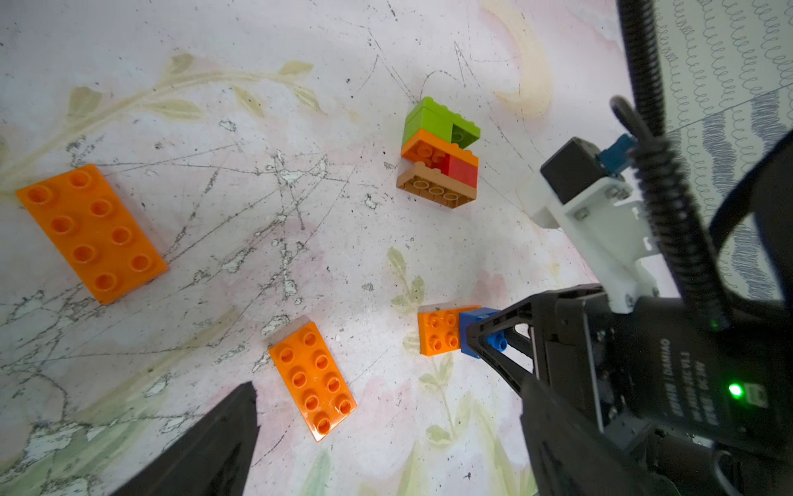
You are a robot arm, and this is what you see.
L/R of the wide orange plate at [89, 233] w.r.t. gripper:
left
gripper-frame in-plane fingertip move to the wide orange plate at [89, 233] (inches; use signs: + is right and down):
[-6.1, -1.0]
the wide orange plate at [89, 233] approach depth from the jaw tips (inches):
2.7
